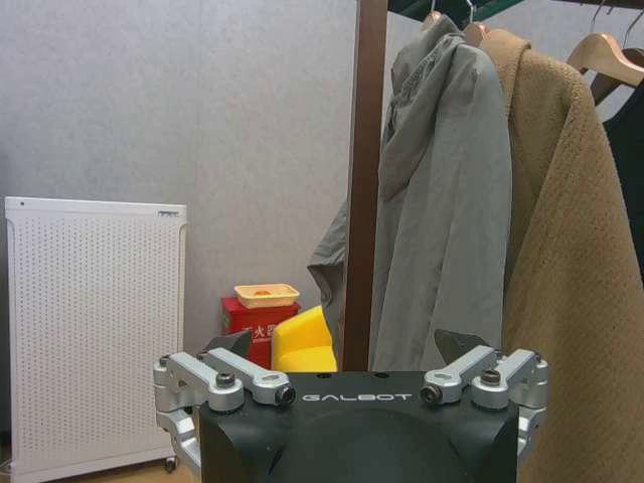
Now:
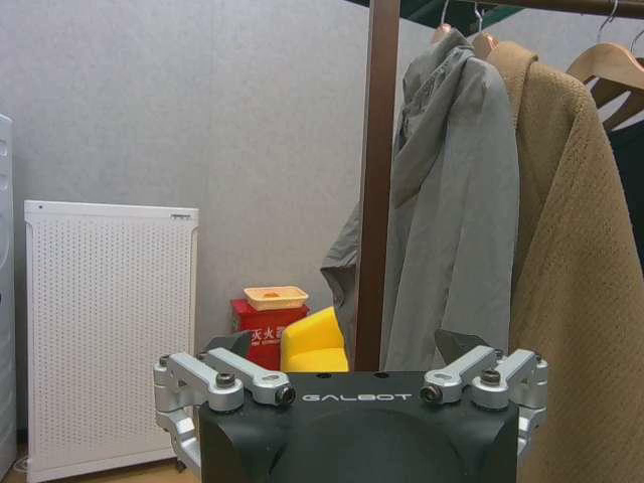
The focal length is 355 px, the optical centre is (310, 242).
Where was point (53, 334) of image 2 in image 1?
[37, 334]
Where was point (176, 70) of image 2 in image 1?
[163, 64]
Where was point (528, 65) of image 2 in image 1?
[521, 54]
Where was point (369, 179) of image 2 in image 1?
[357, 173]
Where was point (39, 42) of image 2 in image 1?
[19, 32]
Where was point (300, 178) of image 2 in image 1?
[291, 174]
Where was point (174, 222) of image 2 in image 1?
[161, 219]
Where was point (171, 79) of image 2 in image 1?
[158, 73]
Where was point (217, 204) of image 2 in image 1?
[207, 201]
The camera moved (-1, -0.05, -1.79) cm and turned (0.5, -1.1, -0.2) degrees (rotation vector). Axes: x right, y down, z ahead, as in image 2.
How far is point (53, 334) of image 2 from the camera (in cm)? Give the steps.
Match in image 1: (37, 334)
Lens distortion: small
With the camera's turn undone = (37, 334) rotated by (-0.5, 1.1, 0.2) degrees = (47, 335)
Shift in x = 47 − 53 = -6 px, too small to triangulate
Depth ≈ 120.3 cm
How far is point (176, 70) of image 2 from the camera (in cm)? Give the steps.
Match in image 1: (163, 64)
Lens distortion: small
With the camera's turn undone = (163, 64) rotated by (-0.5, 1.1, 0.2) degrees = (172, 69)
Shift in x = 172 − 176 = -4 px, too small to triangulate
Depth ≈ 166.9 cm
